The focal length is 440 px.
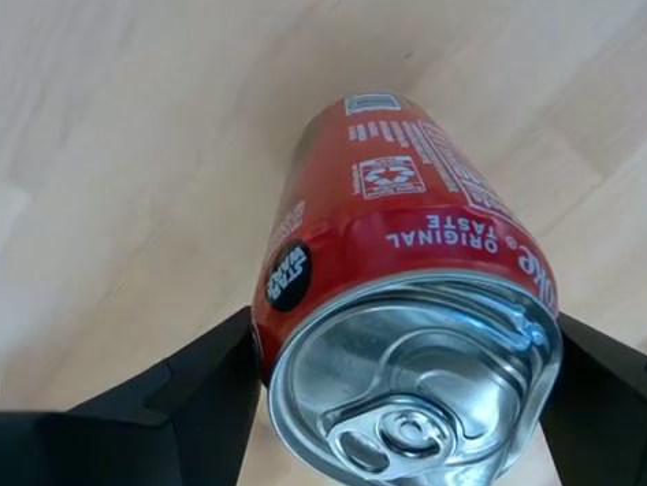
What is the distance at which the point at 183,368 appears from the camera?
0.072m

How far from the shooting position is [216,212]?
194mm

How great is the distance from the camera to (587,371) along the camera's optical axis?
74mm

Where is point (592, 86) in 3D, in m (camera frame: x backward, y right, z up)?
(-0.178, 0.111, 0.064)

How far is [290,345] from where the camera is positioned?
0.073 m

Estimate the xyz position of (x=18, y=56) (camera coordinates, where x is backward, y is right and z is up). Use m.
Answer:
(-0.167, -0.113, 0.069)

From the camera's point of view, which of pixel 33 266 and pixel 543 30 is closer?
pixel 543 30

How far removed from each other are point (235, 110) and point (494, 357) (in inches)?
5.58

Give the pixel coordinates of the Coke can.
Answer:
(405, 282)

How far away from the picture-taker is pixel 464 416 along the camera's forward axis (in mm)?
76

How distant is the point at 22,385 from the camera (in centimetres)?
22.9

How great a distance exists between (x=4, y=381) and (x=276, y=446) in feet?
0.476

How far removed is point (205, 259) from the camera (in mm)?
203

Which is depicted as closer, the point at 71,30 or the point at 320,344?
the point at 320,344

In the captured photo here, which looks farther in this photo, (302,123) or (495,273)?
(302,123)

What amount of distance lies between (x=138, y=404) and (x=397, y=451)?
0.147 feet

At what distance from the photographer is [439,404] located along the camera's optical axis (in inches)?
2.96

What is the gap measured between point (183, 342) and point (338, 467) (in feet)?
0.509
